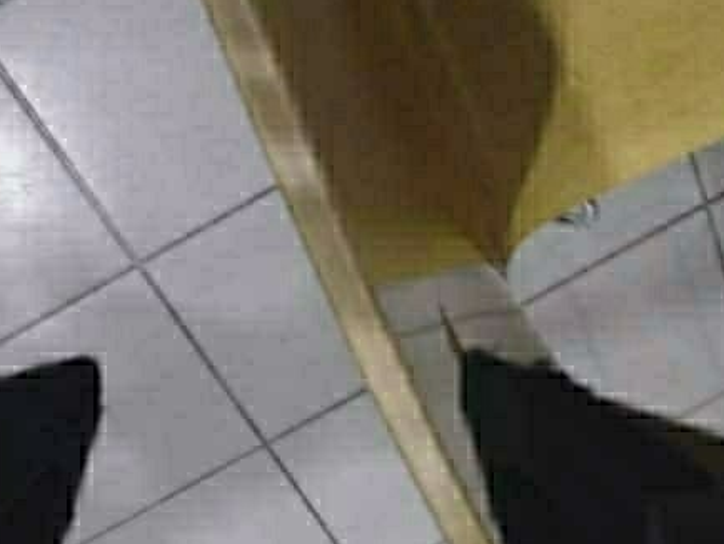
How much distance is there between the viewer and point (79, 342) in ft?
3.69

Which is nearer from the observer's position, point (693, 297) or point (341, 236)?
point (341, 236)

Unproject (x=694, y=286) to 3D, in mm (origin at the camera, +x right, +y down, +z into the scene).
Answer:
(349, 16, 1188)

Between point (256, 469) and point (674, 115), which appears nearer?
point (674, 115)

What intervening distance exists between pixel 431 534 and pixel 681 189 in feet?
1.69

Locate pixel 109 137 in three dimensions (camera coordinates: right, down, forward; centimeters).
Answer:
(-23.5, -12.6, 102.9)

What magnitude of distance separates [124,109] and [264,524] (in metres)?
0.54

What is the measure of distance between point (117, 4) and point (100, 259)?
25.9cm

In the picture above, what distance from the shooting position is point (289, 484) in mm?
1275

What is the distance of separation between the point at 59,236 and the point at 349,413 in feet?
1.27

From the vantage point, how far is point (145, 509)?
1.24 meters

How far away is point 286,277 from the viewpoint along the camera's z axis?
1.14 meters

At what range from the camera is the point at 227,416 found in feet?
3.98

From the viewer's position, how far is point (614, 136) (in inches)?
28.09

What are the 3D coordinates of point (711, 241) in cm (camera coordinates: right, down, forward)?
(35.9, -3.1, 116.7)

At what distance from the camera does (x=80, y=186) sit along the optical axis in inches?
41.18

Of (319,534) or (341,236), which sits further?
(319,534)

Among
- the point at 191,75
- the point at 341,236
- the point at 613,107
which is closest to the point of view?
the point at 341,236

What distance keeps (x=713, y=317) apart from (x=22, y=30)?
765mm

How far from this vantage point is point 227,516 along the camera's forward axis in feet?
4.17

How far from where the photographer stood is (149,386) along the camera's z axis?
1.16m

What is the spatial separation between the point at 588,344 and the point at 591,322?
0.03 m

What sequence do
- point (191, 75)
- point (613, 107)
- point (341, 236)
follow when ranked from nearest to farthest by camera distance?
1. point (341, 236)
2. point (613, 107)
3. point (191, 75)
